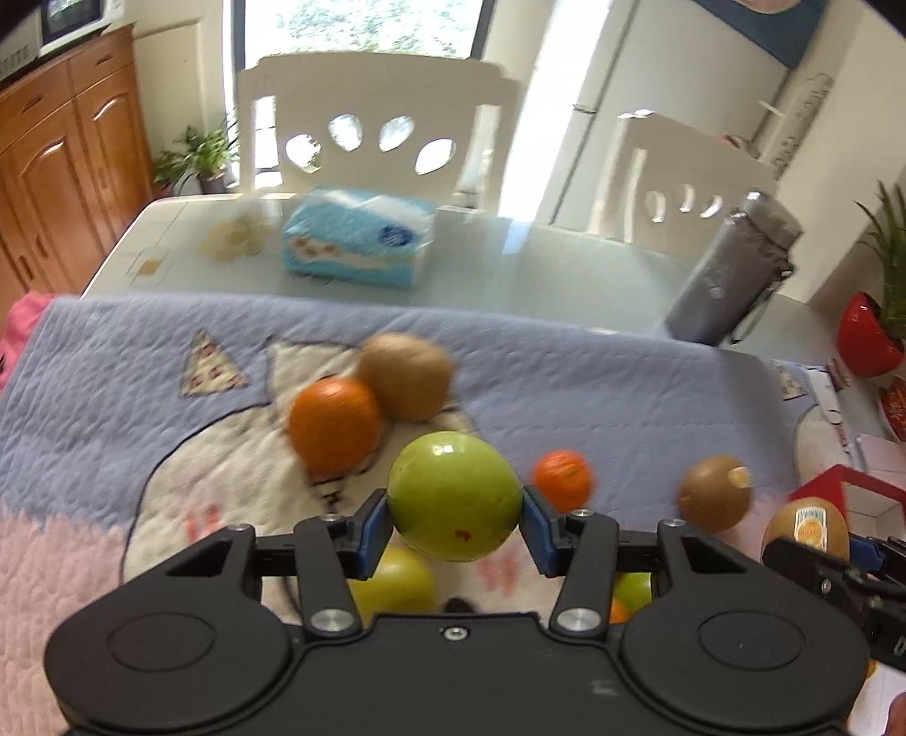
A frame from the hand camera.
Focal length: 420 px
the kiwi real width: 6 centimeters
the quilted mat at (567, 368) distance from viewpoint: 33 centimeters
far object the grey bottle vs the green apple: The grey bottle
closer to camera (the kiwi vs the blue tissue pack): The kiwi
